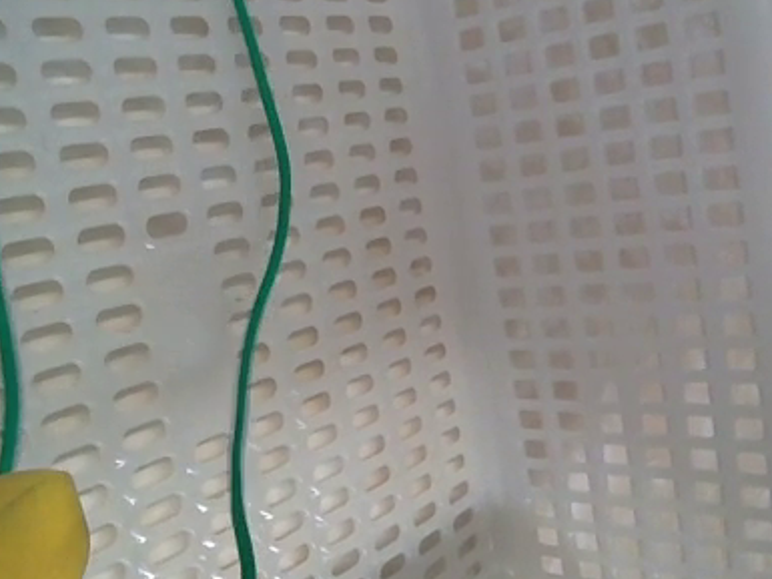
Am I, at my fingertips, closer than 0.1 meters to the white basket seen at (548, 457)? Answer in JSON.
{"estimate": false}
